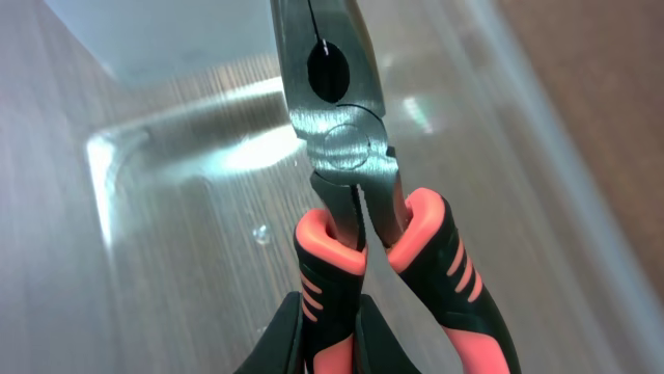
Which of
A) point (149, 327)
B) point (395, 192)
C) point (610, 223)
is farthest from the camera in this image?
point (610, 223)

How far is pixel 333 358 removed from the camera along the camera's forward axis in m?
0.075

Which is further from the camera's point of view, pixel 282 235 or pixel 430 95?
pixel 430 95

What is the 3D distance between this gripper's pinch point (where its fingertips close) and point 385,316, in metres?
0.085

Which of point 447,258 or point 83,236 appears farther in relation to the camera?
point 83,236

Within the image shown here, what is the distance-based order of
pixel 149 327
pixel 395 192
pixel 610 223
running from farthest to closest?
pixel 610 223
pixel 149 327
pixel 395 192

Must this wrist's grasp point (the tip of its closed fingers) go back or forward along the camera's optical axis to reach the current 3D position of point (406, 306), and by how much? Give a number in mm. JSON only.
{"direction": "forward", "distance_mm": 75}

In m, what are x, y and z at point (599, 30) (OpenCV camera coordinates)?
(0.178, -0.102, 0.219)

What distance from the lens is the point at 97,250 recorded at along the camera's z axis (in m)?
0.169

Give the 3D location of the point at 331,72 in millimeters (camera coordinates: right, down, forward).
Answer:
(1, -22, 67)

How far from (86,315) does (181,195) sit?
0.234 feet

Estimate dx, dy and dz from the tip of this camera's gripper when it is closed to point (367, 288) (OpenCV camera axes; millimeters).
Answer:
(20, 17, 76)

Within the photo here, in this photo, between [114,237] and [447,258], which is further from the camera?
[114,237]

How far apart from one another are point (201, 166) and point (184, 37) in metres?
0.083

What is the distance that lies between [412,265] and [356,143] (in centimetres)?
2.8

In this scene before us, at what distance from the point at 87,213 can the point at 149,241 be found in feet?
0.120

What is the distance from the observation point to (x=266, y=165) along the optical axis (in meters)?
0.184

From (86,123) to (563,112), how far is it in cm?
27.8

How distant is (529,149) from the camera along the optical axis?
195 mm

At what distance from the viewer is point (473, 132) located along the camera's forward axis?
196mm

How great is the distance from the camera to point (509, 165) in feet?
0.630

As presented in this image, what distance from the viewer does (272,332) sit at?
0.069 meters

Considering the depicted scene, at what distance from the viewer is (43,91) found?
0.617ft

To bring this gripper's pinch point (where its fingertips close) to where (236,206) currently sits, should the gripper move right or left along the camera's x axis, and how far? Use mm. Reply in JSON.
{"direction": "left", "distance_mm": 49}

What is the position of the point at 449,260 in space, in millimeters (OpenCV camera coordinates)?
(26, 16, 71)

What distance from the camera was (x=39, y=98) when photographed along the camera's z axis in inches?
7.37

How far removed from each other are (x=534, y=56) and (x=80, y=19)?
0.281 metres
